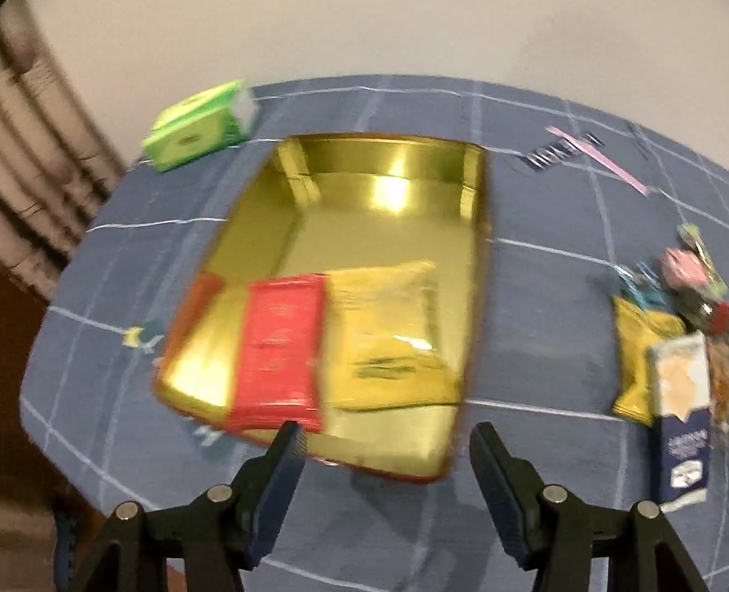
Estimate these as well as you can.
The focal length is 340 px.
range to pixel column 426, row 491: 163mm
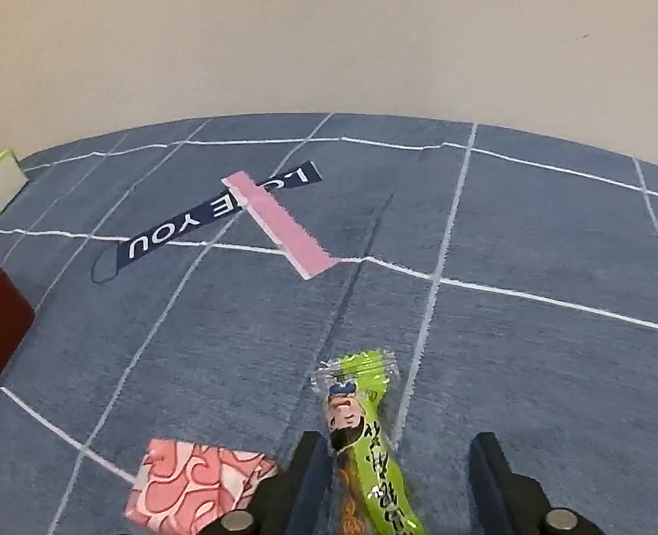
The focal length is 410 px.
range to pixel column 628, row 162: 231mm
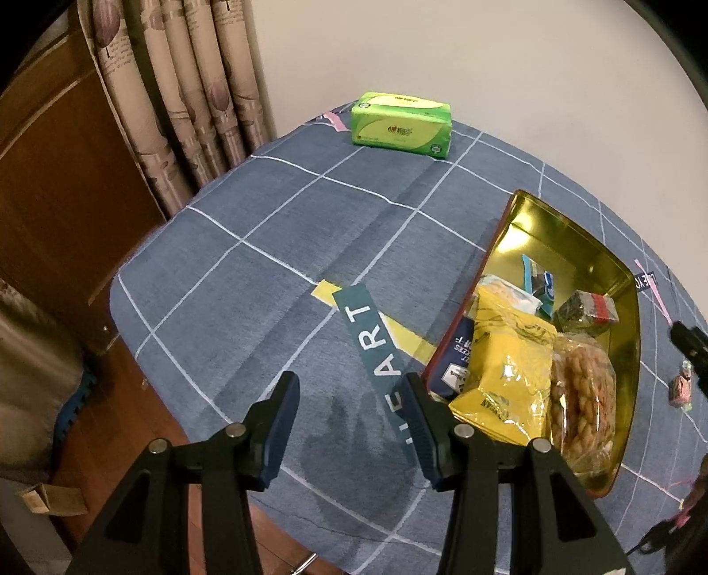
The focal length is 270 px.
range to pixel column 335, row 94: 497mm
